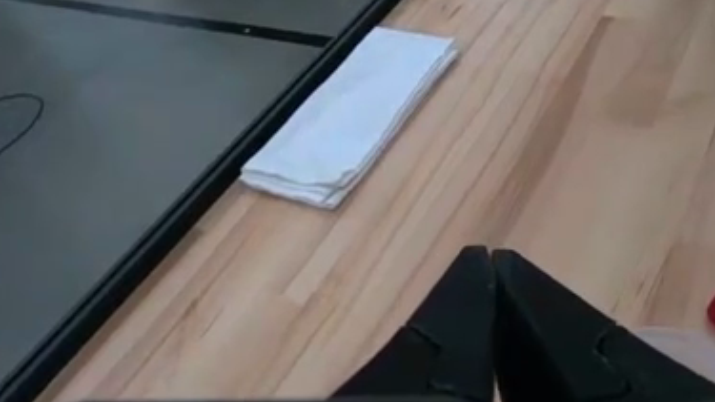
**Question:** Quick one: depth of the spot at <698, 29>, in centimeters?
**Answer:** About 55.0 cm from the camera.

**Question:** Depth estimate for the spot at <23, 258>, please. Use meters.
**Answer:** 2.172 m, roughly.

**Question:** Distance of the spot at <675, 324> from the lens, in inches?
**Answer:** Estimated at 14.7 in.

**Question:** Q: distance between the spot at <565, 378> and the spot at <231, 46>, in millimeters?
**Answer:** 2824 mm

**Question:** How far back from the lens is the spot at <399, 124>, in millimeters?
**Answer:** The camera is 580 mm from the spot at <399, 124>.

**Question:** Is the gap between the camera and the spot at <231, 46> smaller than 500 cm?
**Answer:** yep

